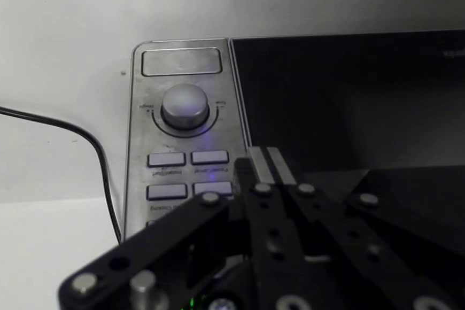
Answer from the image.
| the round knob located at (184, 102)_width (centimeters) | 3 |
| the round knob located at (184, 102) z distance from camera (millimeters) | 239 |
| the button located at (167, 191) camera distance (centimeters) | 21 |
